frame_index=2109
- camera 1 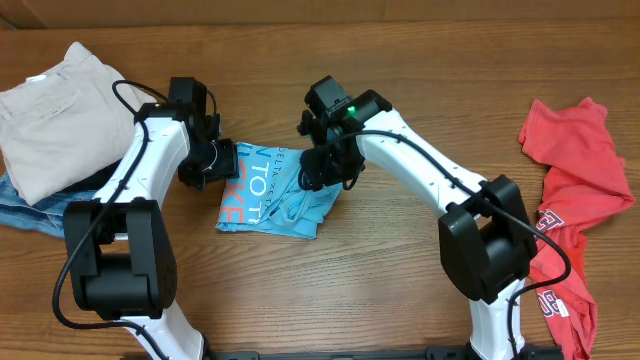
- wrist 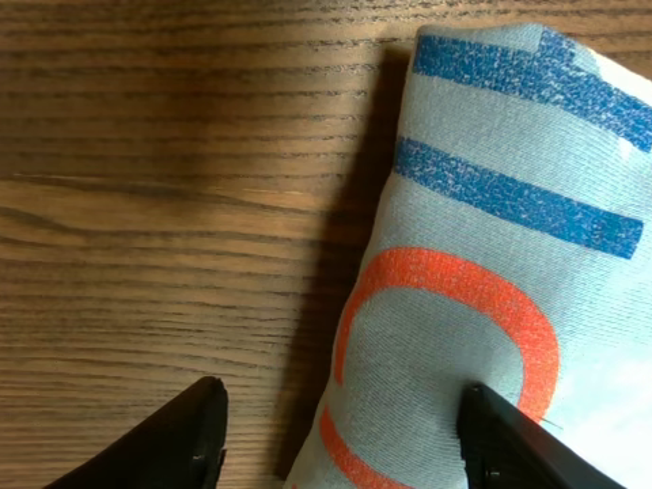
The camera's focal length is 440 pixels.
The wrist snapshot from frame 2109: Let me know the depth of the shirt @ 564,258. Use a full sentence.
The range from the camera to the shirt @ 564,258 is 96 mm.
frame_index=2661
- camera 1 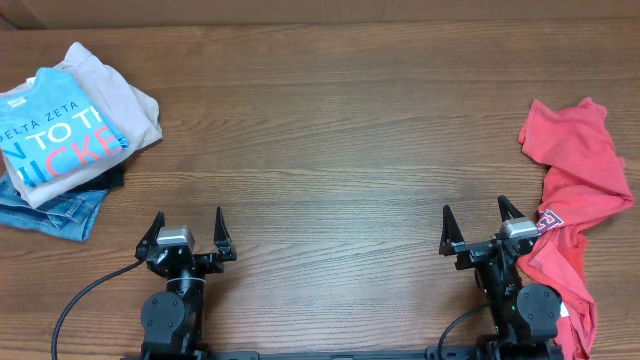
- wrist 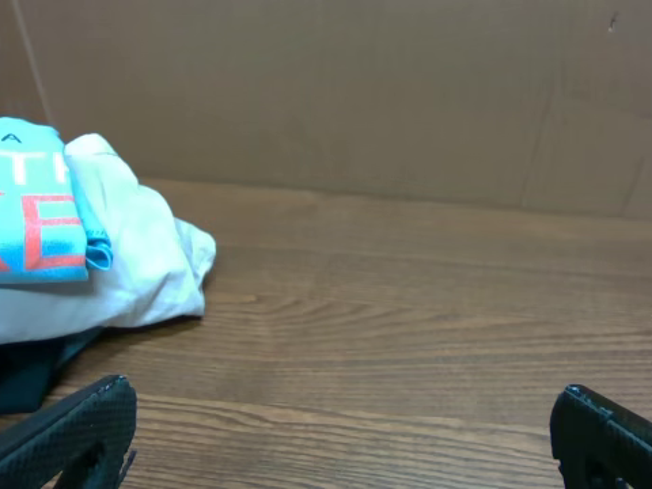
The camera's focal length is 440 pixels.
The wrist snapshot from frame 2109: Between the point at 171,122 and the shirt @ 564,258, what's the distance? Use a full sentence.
Measured in 3D, the distance from the point at 171,122 to the shirt @ 564,258 is 100 mm.
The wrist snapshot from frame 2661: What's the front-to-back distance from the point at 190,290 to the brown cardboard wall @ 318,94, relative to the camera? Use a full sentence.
The brown cardboard wall @ 318,94 is farther from the camera than the point at 190,290 by 210 mm.
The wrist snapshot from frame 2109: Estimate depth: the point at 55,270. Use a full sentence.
From where the picture was taken, the point at 55,270 is about 127 mm away.
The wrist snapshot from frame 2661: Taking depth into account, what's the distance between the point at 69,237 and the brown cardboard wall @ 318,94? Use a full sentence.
Measured point to point, the point at 69,237 and the brown cardboard wall @ 318,94 are 377 mm apart.
